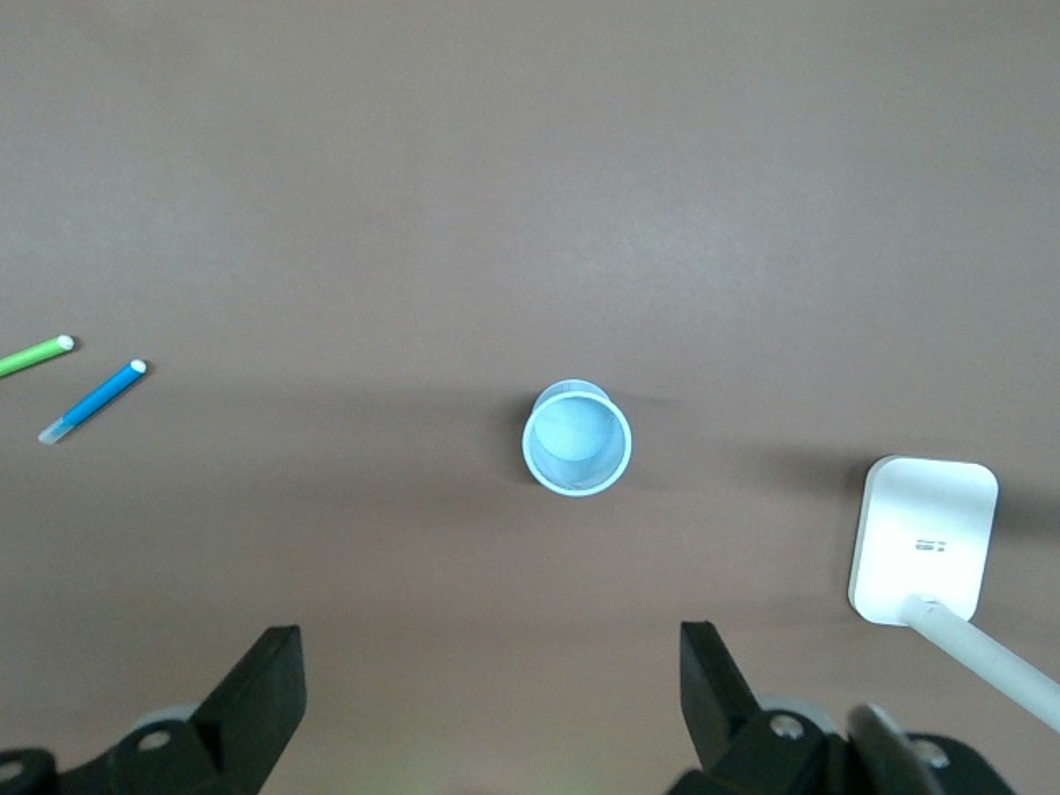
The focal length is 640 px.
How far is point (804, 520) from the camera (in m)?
0.635
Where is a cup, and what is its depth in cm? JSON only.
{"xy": [575, 438], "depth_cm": 62.5}
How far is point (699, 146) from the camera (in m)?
0.592
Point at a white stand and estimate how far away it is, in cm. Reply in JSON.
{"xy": [921, 547], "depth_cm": 61.7}
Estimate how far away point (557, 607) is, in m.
0.656
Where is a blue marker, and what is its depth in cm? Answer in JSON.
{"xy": [130, 373], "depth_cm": 62.6}
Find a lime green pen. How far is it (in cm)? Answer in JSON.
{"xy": [63, 343], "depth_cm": 62.1}
